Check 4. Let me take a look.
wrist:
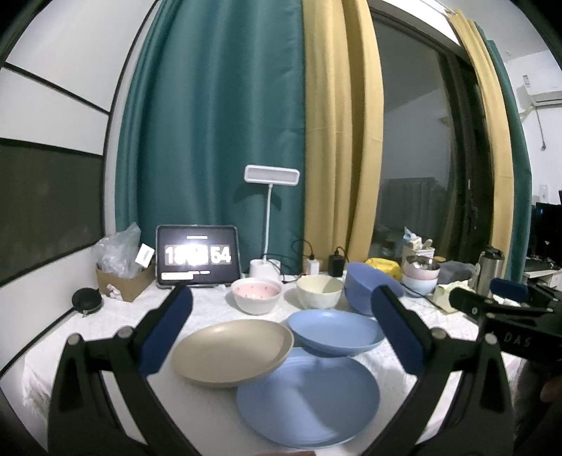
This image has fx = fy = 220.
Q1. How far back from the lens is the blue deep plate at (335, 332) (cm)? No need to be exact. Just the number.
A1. 41

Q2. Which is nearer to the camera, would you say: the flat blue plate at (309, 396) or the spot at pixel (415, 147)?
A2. flat blue plate at (309, 396)

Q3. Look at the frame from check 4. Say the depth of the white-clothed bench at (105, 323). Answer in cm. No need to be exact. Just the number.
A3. 31

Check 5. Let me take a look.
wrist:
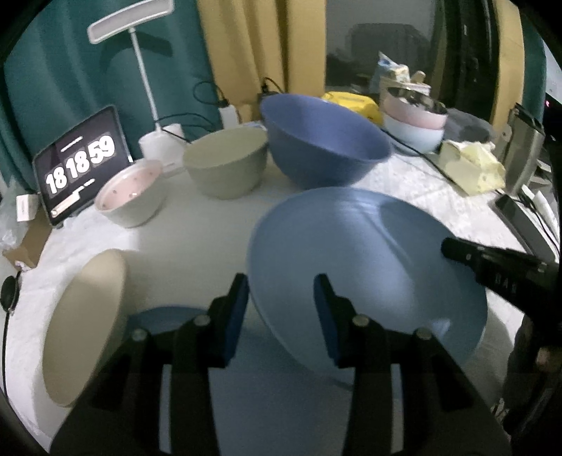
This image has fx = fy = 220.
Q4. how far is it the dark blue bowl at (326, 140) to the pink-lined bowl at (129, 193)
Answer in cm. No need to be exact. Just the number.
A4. 33

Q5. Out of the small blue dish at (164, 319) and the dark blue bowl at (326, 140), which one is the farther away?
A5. dark blue bowl

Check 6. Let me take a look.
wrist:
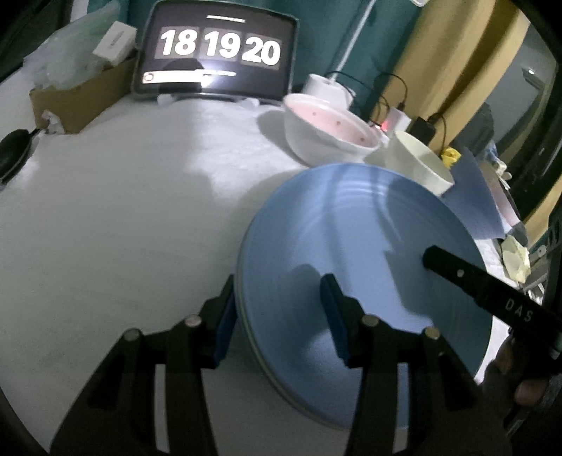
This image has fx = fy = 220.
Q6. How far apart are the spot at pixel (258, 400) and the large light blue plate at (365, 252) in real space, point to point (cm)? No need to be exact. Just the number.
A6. 12

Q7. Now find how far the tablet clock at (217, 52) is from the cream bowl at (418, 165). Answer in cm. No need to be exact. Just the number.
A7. 32

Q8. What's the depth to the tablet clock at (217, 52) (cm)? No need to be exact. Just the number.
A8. 23

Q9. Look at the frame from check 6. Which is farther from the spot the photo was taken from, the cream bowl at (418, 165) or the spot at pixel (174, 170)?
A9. cream bowl at (418, 165)

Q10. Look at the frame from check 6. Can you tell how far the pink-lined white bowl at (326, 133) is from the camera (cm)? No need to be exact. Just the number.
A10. 18

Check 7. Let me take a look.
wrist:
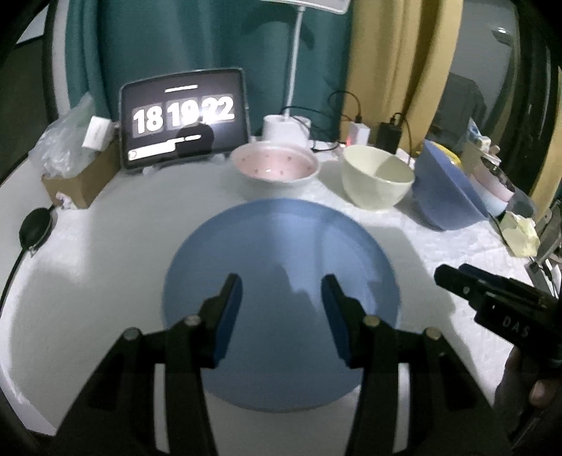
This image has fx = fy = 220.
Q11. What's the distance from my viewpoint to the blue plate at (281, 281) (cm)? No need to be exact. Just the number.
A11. 19

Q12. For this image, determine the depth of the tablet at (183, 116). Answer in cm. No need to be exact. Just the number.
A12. 33

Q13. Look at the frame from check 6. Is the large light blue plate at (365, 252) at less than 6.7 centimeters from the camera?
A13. no

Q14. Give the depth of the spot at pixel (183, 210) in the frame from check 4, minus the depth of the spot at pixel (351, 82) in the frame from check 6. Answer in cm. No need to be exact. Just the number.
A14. 27

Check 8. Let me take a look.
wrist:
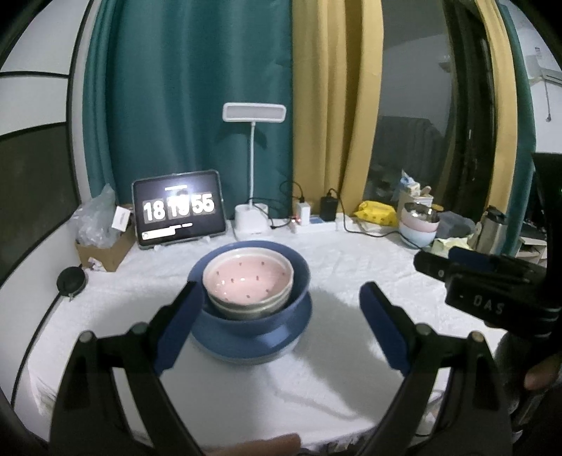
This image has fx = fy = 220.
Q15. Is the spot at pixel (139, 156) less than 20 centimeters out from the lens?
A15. no

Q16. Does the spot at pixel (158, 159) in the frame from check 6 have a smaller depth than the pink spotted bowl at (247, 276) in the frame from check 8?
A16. yes

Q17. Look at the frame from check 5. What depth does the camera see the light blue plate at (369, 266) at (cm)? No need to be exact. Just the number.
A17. 18

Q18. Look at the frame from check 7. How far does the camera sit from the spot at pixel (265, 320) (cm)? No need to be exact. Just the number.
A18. 17

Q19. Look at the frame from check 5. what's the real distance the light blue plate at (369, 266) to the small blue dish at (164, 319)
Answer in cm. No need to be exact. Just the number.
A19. 19

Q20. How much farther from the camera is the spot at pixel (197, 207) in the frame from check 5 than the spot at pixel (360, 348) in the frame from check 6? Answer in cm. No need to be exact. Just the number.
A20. 22

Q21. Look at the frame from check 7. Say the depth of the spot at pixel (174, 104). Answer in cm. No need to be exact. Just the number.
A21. 31

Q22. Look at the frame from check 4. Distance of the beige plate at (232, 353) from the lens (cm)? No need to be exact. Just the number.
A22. 33

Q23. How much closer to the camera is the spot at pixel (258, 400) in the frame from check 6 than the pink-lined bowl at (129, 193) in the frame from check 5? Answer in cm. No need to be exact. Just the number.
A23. 20

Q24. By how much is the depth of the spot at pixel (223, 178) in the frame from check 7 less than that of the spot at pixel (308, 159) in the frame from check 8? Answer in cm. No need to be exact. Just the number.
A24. 26

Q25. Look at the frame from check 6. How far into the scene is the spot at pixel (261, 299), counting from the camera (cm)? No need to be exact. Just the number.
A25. 10

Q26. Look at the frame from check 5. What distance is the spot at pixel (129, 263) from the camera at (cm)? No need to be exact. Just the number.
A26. 22

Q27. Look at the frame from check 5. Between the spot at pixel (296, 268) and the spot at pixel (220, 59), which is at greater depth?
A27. spot at pixel (220, 59)

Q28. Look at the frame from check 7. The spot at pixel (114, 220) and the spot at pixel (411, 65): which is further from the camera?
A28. spot at pixel (411, 65)

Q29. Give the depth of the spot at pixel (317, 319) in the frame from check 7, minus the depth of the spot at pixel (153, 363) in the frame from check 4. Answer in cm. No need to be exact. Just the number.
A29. 11

